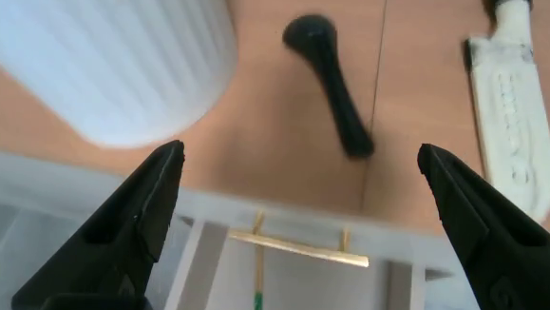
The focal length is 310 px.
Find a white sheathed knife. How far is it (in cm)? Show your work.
Position in the image: (512, 93)
Endpoints: (475, 114), (544, 103)
Span in the image = sqrt((544 - 475)**2 + (114 - 103)**2) = 70 px
Real span ~ 5.0 cm
Depth = focal length * real span / span in the image = 310 * 5.0 / 70 = 22.1 cm
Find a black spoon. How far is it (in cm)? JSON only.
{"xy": [330, 84], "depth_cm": 23.5}
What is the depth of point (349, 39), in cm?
29.0
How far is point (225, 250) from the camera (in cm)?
57.7
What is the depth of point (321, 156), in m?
0.226
